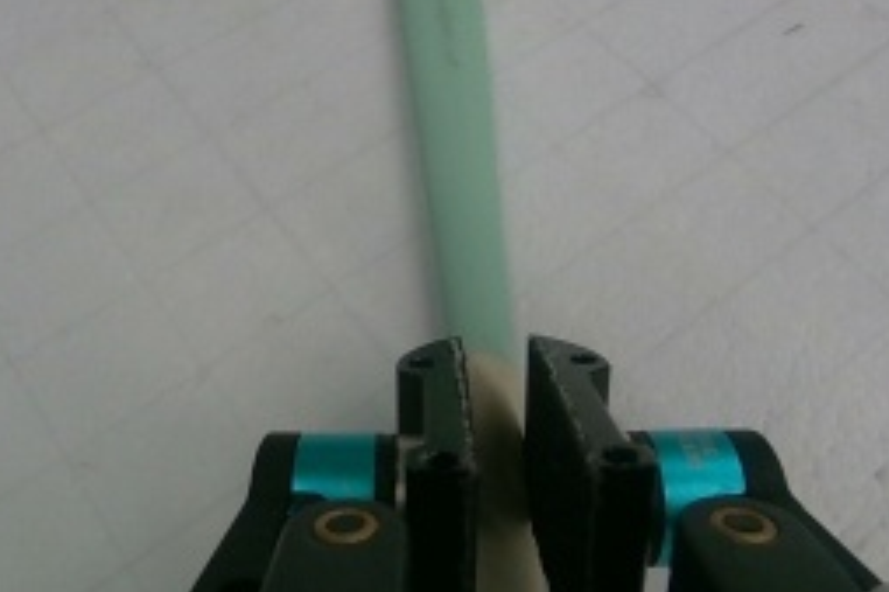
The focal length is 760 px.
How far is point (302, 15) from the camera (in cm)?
14.7
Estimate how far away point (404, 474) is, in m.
0.07
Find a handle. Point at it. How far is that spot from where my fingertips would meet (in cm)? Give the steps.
Where the fingertips would meet: at (476, 421), depth ≈ 11.2 cm
Handle: at (456, 152), depth ≈ 13.3 cm
Ahead = object depth - fingertip depth = 13.3 - 11.2 = 2.1 cm
Right of the fingertips ≈ -0.2 cm
Down from the fingertips ≈ -4.6 cm
Straight-line distance = √(ahead² + right² + down²) = √(2.1² + (-0.2)² + (-4.6)²) = 5.1 cm
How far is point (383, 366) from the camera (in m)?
0.12
